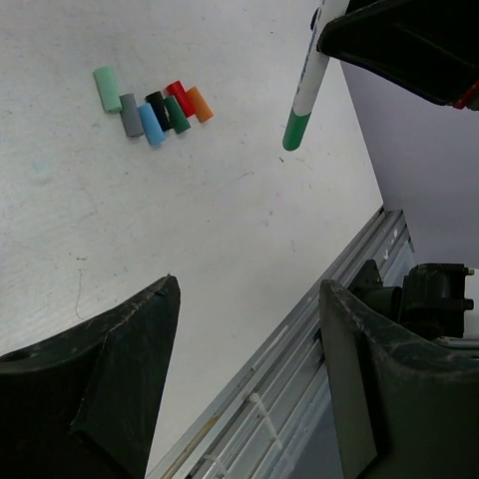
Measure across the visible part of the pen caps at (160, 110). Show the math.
True size ≈ 3.0 cm
Opposite edges: (152, 94), (169, 129)
Size in the image = √((169 − 152)² + (129 − 94)²) = 39 px
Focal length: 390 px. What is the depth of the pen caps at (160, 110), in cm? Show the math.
Distance from the camera = focal length × true size / size in the image = 390 × 3.0 / 39 = 30.0 cm
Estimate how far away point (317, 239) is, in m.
0.504
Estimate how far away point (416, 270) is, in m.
0.483
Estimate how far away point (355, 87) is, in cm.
69.4
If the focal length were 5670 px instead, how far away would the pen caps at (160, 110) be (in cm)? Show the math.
Distance from the camera = focal length × true size / size in the image = 5670 × 3.0 / 39 = 436.2 cm
